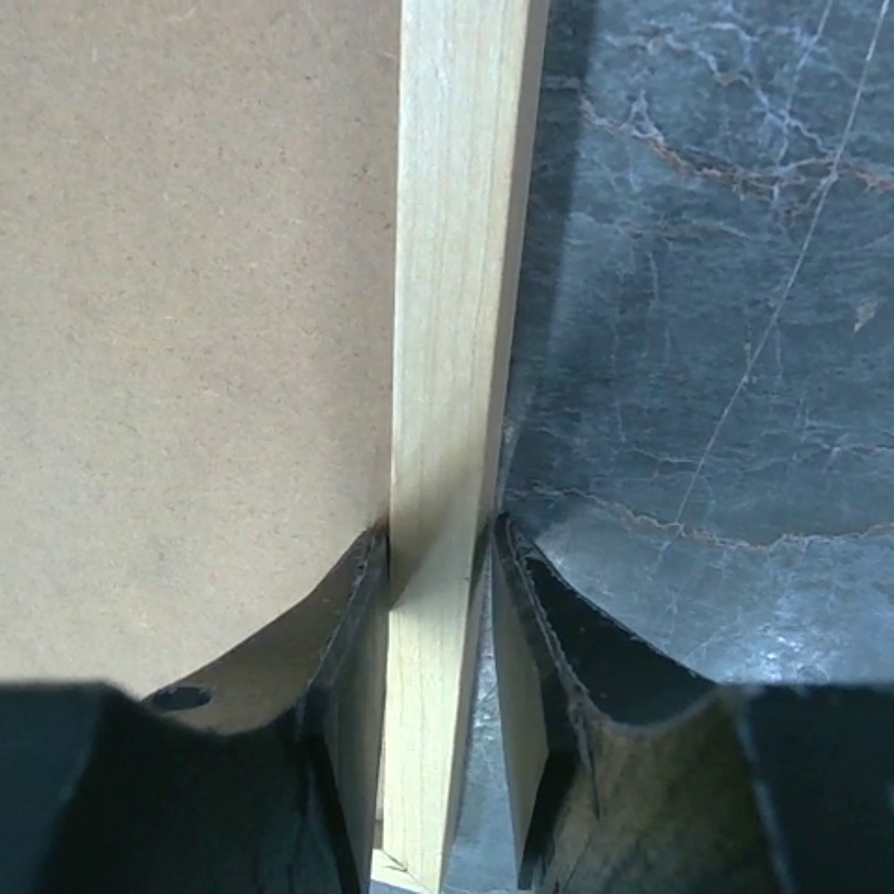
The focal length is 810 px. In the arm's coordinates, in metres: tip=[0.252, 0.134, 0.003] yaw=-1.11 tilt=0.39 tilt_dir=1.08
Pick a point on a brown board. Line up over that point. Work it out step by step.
Brown board: pixel (28, 209)
Going straight down, the gripper lands at: (441, 540)
Gap right in the image ~ -0.071 m
Gap up in the image ~ 0.057 m
Image right, in the arm's axes = (cos(yaw), sin(yaw)) = (cos(-1.11), sin(-1.11)) = (0.445, -0.896)
Image up, in the arm's axes = (-sin(yaw), cos(yaw)) = (0.896, 0.445)
Move = gap right * image right + gap up * image up = -0.071 * (0.445, -0.896) + 0.057 * (0.896, 0.445) = (0.019, 0.089) m
New position = tip + move = (0.252, 0.134) + (0.019, 0.089) = (0.271, 0.223) m
Distance to move = sqrt(0.019**2 + 0.089**2) = 0.091 m
Lined up before moving (within 0.02 m)? 0.091 >= 0.02, so no
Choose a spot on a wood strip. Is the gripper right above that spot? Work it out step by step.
Wood strip: pixel (468, 54)
Going straight down, the gripper lands at: (441, 540)
Gap right in the image ~ 0.004 m
Gap up in the image ~ 0.082 m
Image right, in the arm's axes = (cos(yaw), sin(yaw)) = (cos(-1.11), sin(-1.11)) = (0.445, -0.896)
Image up, in the arm's axes = (-sin(yaw), cos(yaw)) = (0.896, 0.445)
Move = gap right * image right + gap up * image up = 0.004 * (0.445, -0.896) + 0.082 * (0.896, 0.445) = (0.075, 0.033) m
New position = tip + move = (0.252, 0.134) + (0.075, 0.033) = (0.327, 0.167) m
Distance to move = sqrt(0.075**2 + 0.033**2) = 0.082 m
Lined up (within 0.02 m)? 0.082 >= 0.02, so no
